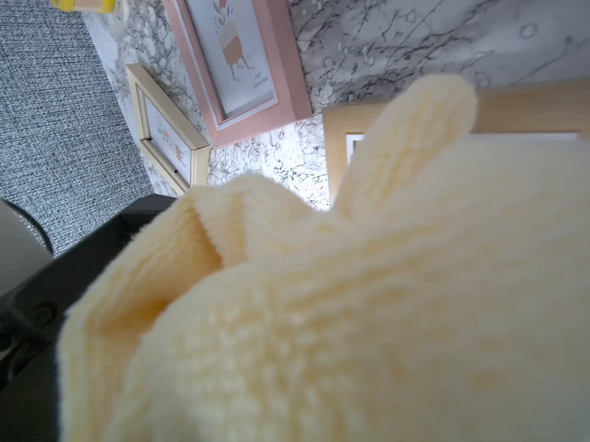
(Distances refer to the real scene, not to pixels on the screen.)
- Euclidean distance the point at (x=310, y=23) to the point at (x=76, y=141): 25.7 inches
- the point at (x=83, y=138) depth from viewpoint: 22.8 inches
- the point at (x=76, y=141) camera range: 22.6 inches
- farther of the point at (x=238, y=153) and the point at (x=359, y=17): the point at (x=238, y=153)
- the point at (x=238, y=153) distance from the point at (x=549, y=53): 10.4 inches
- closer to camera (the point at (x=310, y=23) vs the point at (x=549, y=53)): the point at (x=549, y=53)
